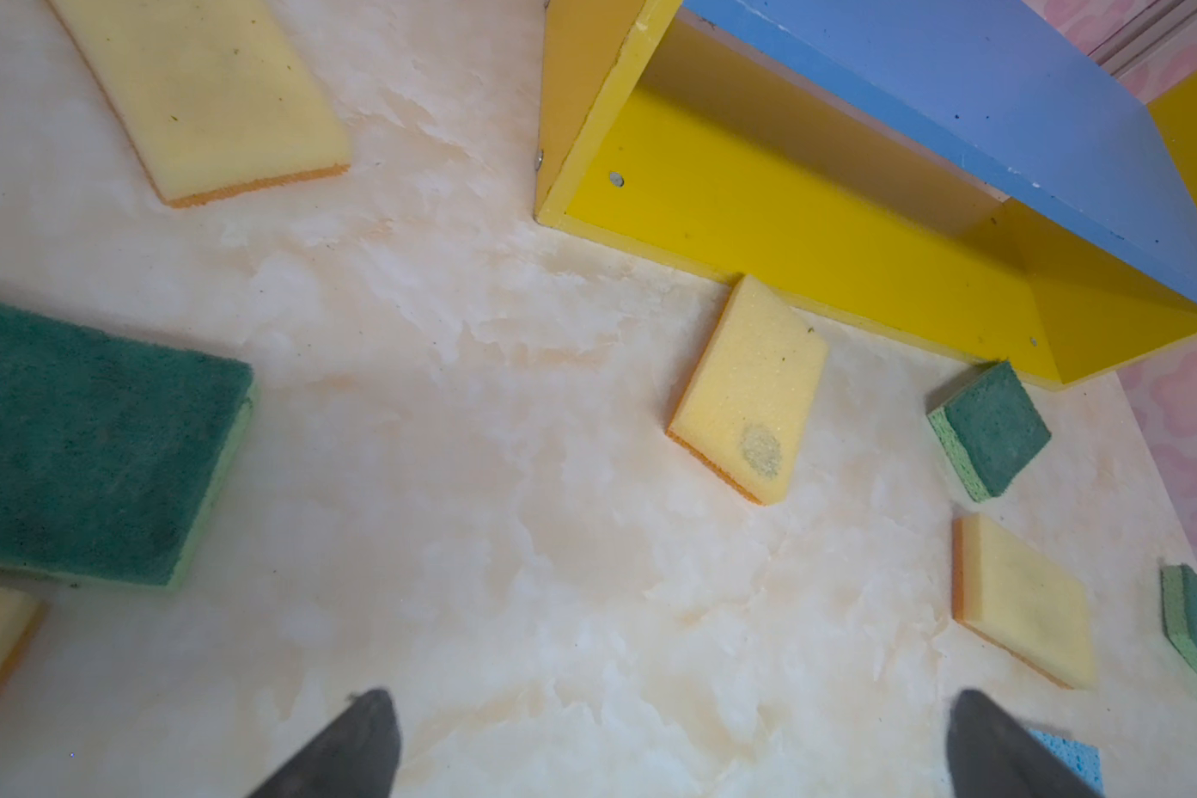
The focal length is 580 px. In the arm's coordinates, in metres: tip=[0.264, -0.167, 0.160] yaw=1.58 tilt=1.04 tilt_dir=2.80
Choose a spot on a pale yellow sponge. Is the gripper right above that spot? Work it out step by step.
Pale yellow sponge: at (743, 409)
Where the gripper would land: (449, 720)
Error right in the picture: about 0.125 m
Error up in the picture: about 0.136 m
Picture right, in the arm's axes = (cos(yaw), sin(yaw)) = (cos(1.58), sin(1.58)) = (-0.009, 1.000)
Picture up, in the arm's axes = (-sin(yaw), cos(yaw)) = (-1.000, -0.009)
Move = error right * picture right + error up * picture up = 0.125 * (-0.009, 1.000) + 0.136 * (-1.000, -0.009) = (-0.137, 0.124) m
New position = tip + move = (0.264, -0.167) + (-0.137, 0.124) = (0.127, -0.043) m
Distance to move = sqrt((-0.137)^2 + 0.124^2) = 0.185 m
Lined up (within 0.02 m)? 0.185 >= 0.02, so no
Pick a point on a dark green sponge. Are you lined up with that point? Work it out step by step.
Dark green sponge: at (50, 438)
Where the gripper would land: (449, 720)
Error right in the picture: about -0.128 m
Error up in the picture: about 0.069 m
Picture right, in the arm's axes = (cos(yaw), sin(yaw)) = (cos(1.58), sin(1.58)) = (-0.009, 1.000)
Picture up, in the arm's axes = (-sin(yaw), cos(yaw)) = (-1.000, -0.009)
Move = error right * picture right + error up * picture up = -0.128 * (-0.009, 1.000) + 0.069 * (-1.000, -0.009) = (-0.068, -0.129) m
New position = tip + move = (0.264, -0.167) + (-0.068, -0.129) = (0.196, -0.296) m
Distance to move = sqrt((-0.068)^2 + (-0.129)^2) = 0.146 m
Lined up (within 0.02 m)? 0.146 >= 0.02, so no
